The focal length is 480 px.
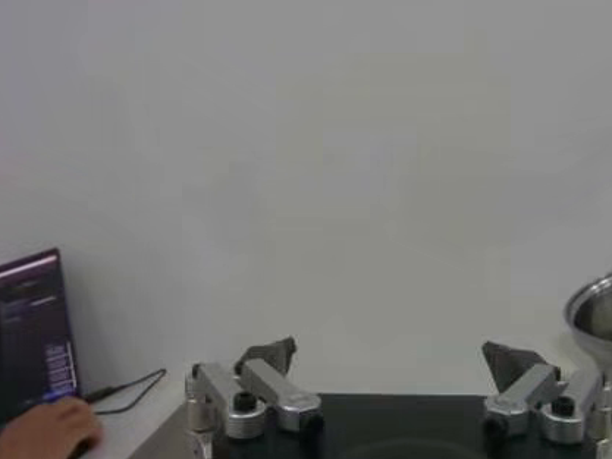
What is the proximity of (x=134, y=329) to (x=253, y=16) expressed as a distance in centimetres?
53.2

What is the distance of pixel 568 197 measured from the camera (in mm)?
657

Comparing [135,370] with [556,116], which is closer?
[556,116]

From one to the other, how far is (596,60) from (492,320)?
1.327 feet

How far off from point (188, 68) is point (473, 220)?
1.630 feet

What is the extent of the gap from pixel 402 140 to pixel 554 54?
0.811 feet

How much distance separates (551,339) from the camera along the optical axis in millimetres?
679

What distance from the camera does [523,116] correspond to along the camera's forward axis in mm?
665

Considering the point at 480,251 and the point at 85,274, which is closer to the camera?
the point at 480,251

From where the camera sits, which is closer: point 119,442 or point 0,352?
point 119,442

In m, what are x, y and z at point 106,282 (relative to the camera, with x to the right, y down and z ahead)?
(-0.322, 0.086, 0.837)

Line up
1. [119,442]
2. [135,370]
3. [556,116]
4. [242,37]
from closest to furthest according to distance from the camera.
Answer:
1. [119,442]
2. [556,116]
3. [242,37]
4. [135,370]

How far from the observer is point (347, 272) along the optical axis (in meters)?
0.74

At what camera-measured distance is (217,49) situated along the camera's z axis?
767 millimetres

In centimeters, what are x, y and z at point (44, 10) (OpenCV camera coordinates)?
(-41.1, -34.8, 82.6)

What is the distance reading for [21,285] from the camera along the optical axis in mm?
818

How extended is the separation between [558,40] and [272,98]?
0.43 m

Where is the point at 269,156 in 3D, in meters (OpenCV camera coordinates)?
(-0.054, -0.113, 0.759)

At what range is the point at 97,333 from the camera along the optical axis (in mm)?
847

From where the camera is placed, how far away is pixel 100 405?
76.9 cm

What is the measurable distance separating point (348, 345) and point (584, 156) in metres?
0.45

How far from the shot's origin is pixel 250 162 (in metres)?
0.77

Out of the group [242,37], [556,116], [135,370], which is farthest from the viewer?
[135,370]
